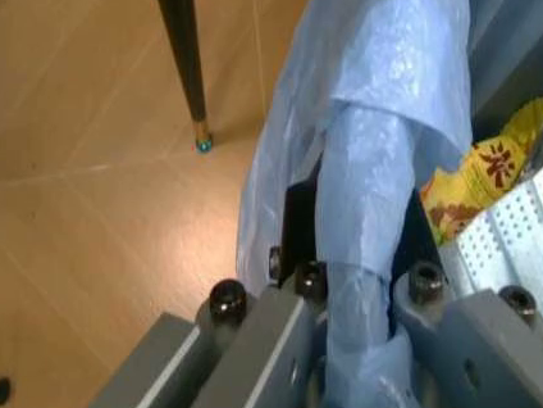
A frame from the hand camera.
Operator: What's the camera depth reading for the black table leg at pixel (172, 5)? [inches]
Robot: ~18.3 inches
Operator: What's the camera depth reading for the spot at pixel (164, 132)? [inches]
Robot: ~31.1 inches
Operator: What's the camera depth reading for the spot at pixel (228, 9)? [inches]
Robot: ~32.3 inches
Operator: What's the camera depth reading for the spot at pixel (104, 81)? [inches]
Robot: ~31.8 inches
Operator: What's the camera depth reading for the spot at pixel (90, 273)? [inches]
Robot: ~29.9 inches
